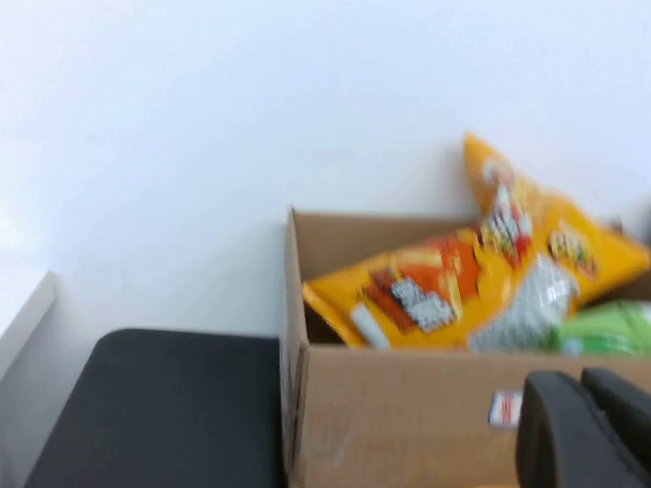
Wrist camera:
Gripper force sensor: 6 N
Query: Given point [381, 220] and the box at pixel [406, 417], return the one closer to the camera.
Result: the box at pixel [406, 417]
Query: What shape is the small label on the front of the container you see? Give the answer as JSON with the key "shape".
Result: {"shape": "rectangular"}
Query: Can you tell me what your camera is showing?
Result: An open cardboard box holding a shiny orange bag and something green stands in front of a white wall, with a dark object to its left and part of your black gripper at the lower right.
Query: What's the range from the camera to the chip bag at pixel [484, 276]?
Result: around 20.0 inches
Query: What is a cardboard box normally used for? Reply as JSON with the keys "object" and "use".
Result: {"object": "cardboard box", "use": "holding, storing or shipping things"}
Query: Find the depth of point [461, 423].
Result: around 16.6 inches
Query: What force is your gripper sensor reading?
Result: 6 N
